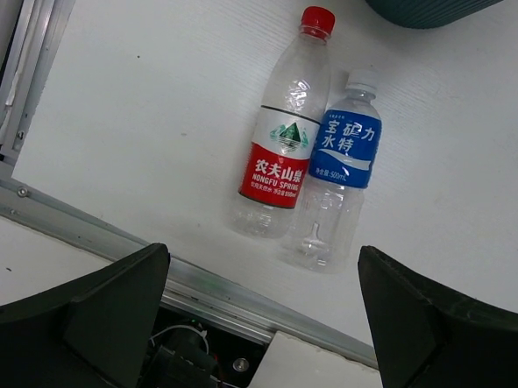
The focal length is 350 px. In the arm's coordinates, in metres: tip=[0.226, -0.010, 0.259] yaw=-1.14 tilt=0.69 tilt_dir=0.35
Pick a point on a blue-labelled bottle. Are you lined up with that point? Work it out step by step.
Blue-labelled bottle: pixel (316, 244)
Where the gripper would land if it went straight down: (257, 193)
Gap right in the picture ~ 0.071 m
Gap up in the picture ~ -0.071 m
Picture right, in the arm's axes = (cos(yaw), sin(yaw)) = (cos(-1.14), sin(-1.14)) = (0.418, -0.909)
Picture up, in the arm's axes = (-sin(yaw), cos(yaw)) = (0.909, 0.418)
Move = gap right * picture right + gap up * picture up = 0.071 * (0.418, -0.909) + (-0.071) * (0.909, 0.418) = (-0.035, -0.094) m
Target = tip + move = (0.226, -0.010) + (-0.035, -0.094) = (0.191, -0.104) m
Length of the move = sqrt((-0.035)**2 + (-0.094)**2) = 0.100 m
Lined up (within 0.02 m)? 0.100 >= 0.02, so no
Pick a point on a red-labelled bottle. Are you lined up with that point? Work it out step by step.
Red-labelled bottle: pixel (294, 98)
Where the gripper would land if it went straight down: (257, 193)
Gap right in the picture ~ 0.036 m
Gap up in the picture ~ 0.088 m
Picture right, in the arm's axes = (cos(yaw), sin(yaw)) = (cos(-1.14), sin(-1.14)) = (0.418, -0.909)
Picture up, in the arm's axes = (-sin(yaw), cos(yaw)) = (0.909, 0.418)
Move = gap right * picture right + gap up * picture up = 0.036 * (0.418, -0.909) + 0.088 * (0.909, 0.418) = (0.095, 0.004) m
Target = tip + move = (0.226, -0.010) + (0.095, 0.004) = (0.321, -0.006) m
Length of the move = sqrt(0.095**2 + 0.004**2) = 0.095 m
Lined up (within 0.02 m)? 0.095 >= 0.02, so no
